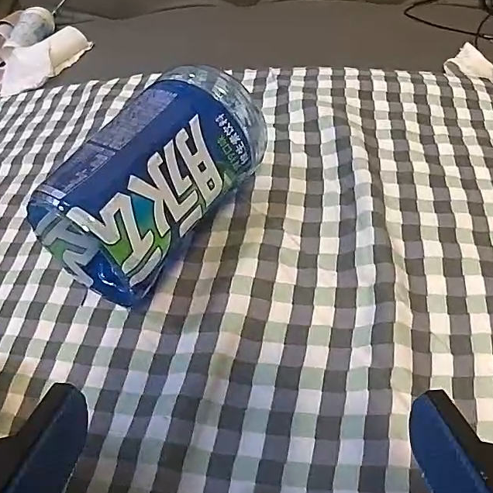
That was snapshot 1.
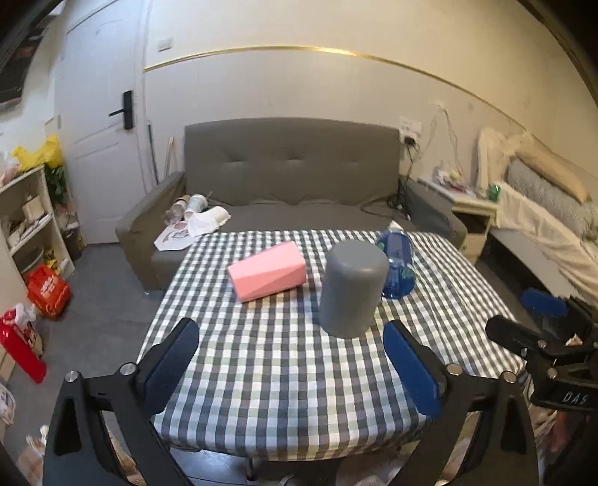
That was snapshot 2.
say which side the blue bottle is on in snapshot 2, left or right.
right
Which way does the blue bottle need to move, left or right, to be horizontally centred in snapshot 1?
right
